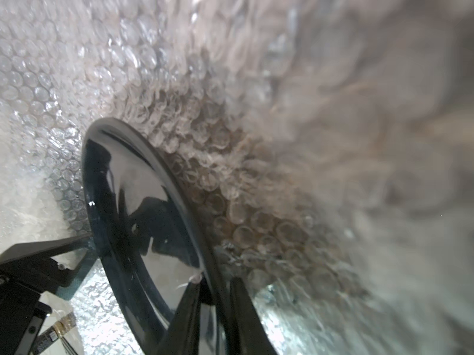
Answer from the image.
**How much left-right adjustment before the fingers are lined up with the bubble wrap sheet at 315,114?**
3.1 cm right

**tell me up or down in the wrist image to point at the bubble wrap sheet at 315,114**
Up

